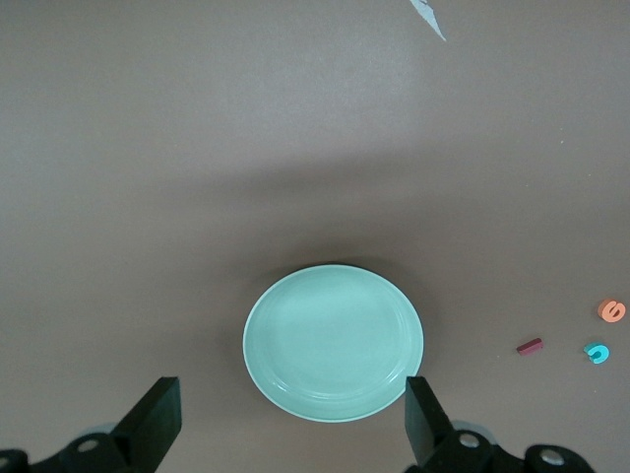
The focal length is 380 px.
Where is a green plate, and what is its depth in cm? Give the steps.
Pixel: (333, 340)
Edges: (243, 343), (422, 343)
Apparent size = 422 - 243 = 179 px
True size ~ 19.5 cm
Depth = focal length * true size / apparent size = 380 * 19.5 / 179 = 41.4 cm
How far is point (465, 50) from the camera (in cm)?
35.5
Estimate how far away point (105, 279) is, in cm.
42.1
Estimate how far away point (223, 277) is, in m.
0.42
